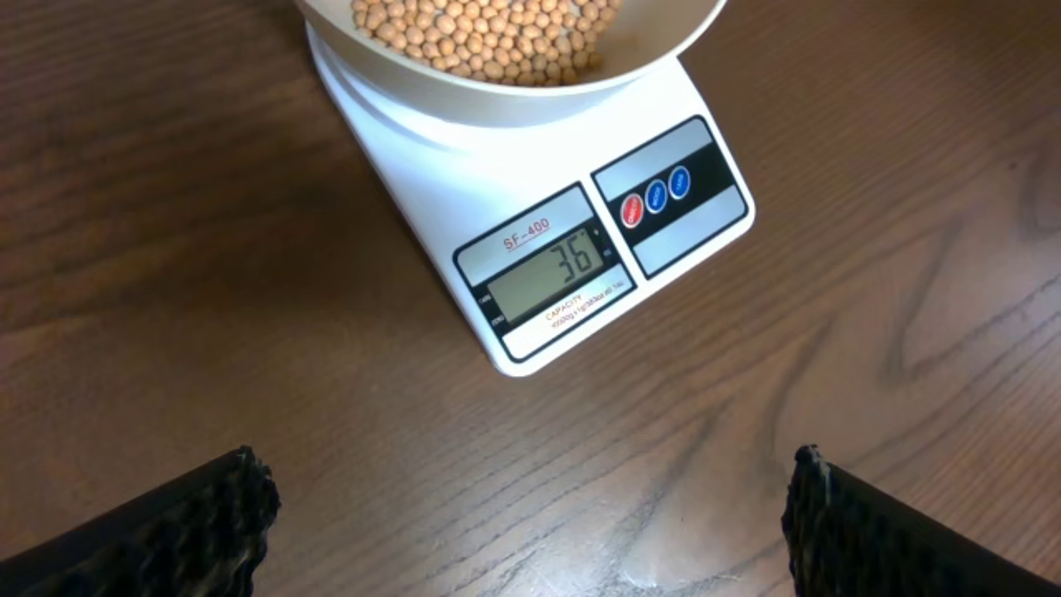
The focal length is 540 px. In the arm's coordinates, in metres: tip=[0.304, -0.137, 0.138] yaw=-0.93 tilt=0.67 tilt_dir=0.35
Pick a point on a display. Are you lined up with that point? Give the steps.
Display: pixel (551, 272)
Going straight down, the gripper lands at: (459, 433)
Offset right in the picture ~ 0.036 m
Offset up in the picture ~ 0.069 m
Picture right, in the arm's axes = (cos(yaw), sin(yaw)) = (cos(-0.93), sin(-0.93)) = (0.598, -0.802)
Picture up, in the arm's axes = (-sin(yaw), cos(yaw)) = (0.802, 0.598)
Move = offset right * picture right + offset up * picture up = 0.036 * (0.598, -0.802) + 0.069 * (0.802, 0.598) = (0.077, 0.012) m
Target = tip + move = (0.304, -0.137) + (0.077, 0.012) = (0.381, -0.125) m
Distance to move = sqrt(0.077**2 + 0.012**2) = 0.078 m
Lined up (within 0.02 m)? 0.078 >= 0.02, so no
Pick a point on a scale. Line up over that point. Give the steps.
Scale: pixel (569, 209)
Going straight down, the gripper lands at: (459, 433)
Offset right in the picture ~ 0.044 m
Offset up in the picture ~ 0.097 m
Picture right, in the arm's axes = (cos(yaw), sin(yaw)) = (cos(-0.93), sin(-0.93)) = (0.598, -0.802)
Picture up, in the arm's axes = (-sin(yaw), cos(yaw)) = (0.802, 0.598)
Move = offset right * picture right + offset up * picture up = 0.044 * (0.598, -0.802) + 0.097 * (0.802, 0.598) = (0.104, 0.023) m
Target = tip + move = (0.304, -0.137) + (0.104, 0.023) = (0.408, -0.114) m
Distance to move = sqrt(0.104**2 + 0.023**2) = 0.107 m
Lined up to begin with (within 0.02 m)? 0.107 >= 0.02, so no
